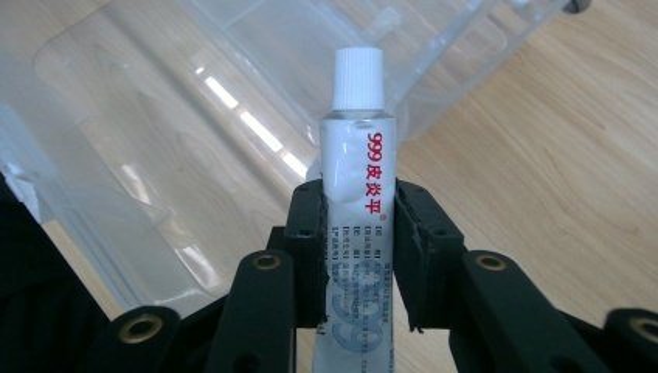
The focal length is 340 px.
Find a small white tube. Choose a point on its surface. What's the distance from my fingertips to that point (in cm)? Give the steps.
Where the fingertips would meet: at (354, 212), depth: about 11.2 cm
Small white tube: at (357, 128), depth: about 9.1 cm
Forward = object depth - fingertip depth = 9.1 - 11.2 = -2.1 cm
Right of the fingertips: about -0.1 cm
Down from the fingertips: about -2.4 cm
Total distance = sqrt(forward^2 + right^2 + down^2) = sqrt((-2.1)^2 + (-0.1)^2 + (-2.4)^2) = 3.2 cm
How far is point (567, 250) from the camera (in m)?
0.273
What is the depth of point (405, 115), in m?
0.299
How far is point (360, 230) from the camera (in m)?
0.094
